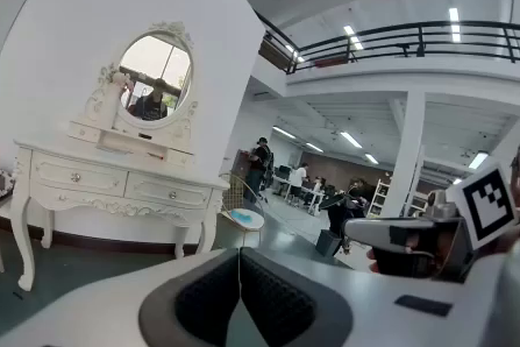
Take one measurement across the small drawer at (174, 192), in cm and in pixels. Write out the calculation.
Actual size: about 36.8 cm
Edges: (127, 184), (207, 199)
Size in the image = sqrt((207 - 127)^2 + (199 - 184)^2) = 81 px
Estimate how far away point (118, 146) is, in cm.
87.3
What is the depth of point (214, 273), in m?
0.083
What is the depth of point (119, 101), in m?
0.831
